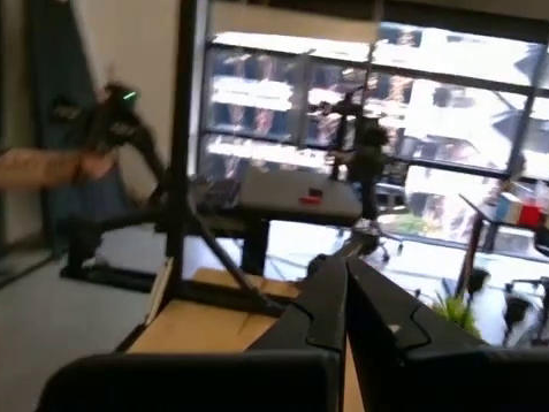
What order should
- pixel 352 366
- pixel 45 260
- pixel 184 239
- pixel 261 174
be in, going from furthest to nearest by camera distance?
pixel 45 260 → pixel 261 174 → pixel 184 239 → pixel 352 366

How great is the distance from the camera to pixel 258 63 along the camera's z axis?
12.948 ft

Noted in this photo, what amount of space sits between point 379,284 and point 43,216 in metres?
3.463

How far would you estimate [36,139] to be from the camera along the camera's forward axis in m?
2.787

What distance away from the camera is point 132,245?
3.222m

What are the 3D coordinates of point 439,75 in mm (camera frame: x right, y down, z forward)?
(1725, -1369, 3716)

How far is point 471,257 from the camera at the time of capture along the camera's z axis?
8.558 feet

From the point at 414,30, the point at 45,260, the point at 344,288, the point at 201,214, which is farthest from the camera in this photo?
the point at 414,30

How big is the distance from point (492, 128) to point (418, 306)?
439.0cm

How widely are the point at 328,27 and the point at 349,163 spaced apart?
356.0 centimetres

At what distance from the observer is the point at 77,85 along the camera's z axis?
3135mm

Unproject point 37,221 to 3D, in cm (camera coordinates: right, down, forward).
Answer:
(-193.9, 12.8, 326.5)

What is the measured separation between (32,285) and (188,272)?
197.6 centimetres

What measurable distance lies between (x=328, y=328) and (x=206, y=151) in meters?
4.247

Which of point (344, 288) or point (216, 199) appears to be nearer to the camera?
point (344, 288)

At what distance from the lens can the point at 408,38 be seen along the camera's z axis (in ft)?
12.127

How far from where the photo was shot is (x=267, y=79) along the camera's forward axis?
395.4 centimetres

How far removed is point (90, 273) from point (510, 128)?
411.4cm

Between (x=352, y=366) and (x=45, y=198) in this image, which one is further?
(x=45, y=198)

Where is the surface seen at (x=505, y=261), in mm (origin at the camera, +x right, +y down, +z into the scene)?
(2375, 574, 3566)

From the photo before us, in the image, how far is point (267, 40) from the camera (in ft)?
12.794

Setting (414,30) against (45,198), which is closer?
(45,198)

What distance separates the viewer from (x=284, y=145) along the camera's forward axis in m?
4.034
